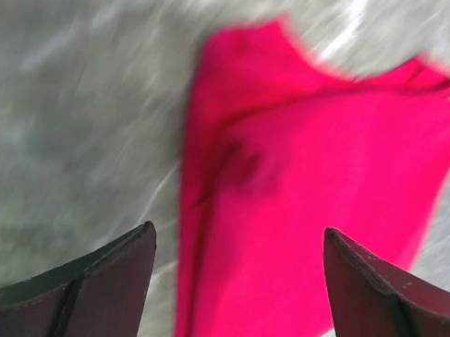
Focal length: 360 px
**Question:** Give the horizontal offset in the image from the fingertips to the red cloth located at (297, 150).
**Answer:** Right: 2.9cm.

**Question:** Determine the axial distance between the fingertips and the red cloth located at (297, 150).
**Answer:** Approx. 5.7cm.

